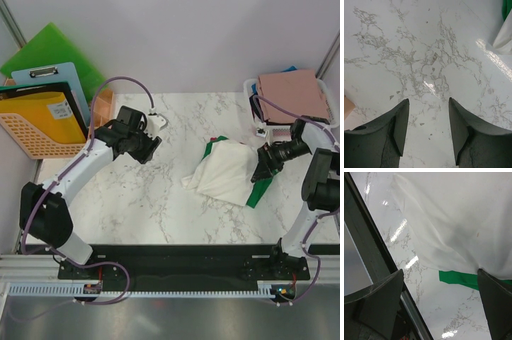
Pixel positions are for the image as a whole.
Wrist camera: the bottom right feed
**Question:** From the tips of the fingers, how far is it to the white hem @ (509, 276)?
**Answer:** Something like 7.2 centimetres.

